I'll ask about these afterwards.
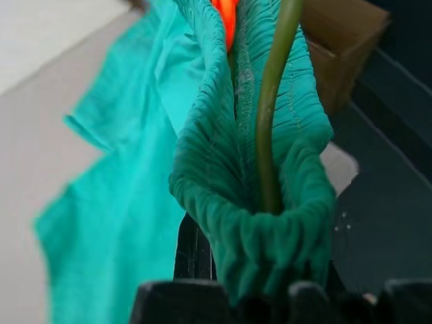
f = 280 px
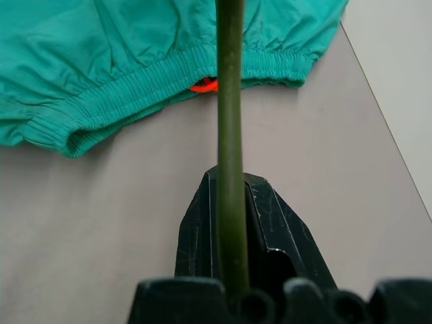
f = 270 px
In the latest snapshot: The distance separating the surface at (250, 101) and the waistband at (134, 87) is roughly 0.100 meters.
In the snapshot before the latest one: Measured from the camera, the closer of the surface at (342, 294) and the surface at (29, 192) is the surface at (342, 294).
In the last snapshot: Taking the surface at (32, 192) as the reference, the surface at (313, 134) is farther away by 0.083 meters.
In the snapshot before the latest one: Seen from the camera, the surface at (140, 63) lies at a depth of 0.369 meters.
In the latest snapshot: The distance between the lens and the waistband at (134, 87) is 0.182 meters.
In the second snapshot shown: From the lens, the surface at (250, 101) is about 0.234 meters away.
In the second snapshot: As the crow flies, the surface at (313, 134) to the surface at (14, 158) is 0.235 meters.
